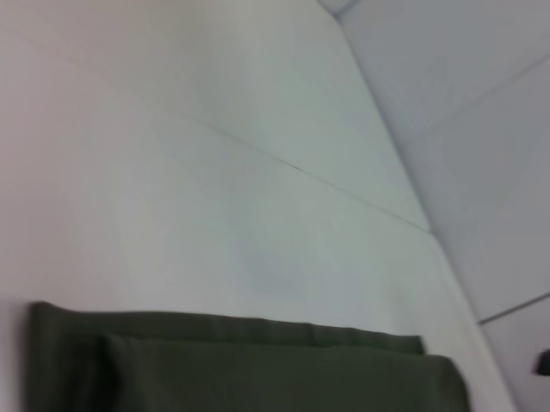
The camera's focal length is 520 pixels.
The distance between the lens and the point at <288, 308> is 453 mm.
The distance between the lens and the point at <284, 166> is 595 mm.
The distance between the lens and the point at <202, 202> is 433 mm.
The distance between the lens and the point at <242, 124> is 564 mm.
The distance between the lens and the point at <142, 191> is 380 mm.
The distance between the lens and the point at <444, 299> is 798 mm.
